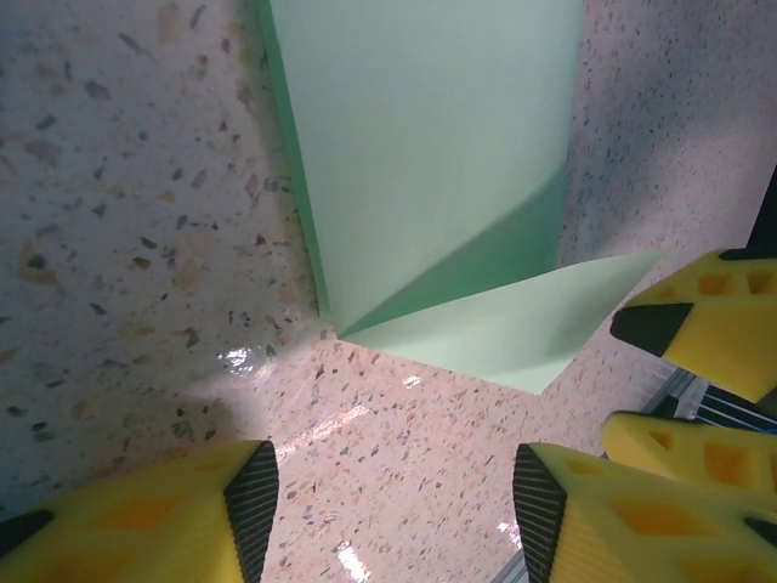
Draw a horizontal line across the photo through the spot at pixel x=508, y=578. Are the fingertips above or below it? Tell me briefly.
In the photo, the fingertips are above the spot at pixel x=508, y=578.

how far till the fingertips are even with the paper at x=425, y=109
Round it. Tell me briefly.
About 4 centimeters.

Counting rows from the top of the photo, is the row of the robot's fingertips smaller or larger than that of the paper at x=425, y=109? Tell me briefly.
The row number is larger for the robot's fingertips.

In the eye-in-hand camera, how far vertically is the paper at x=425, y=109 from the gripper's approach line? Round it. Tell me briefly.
Shift 6 centimeters up to line up.

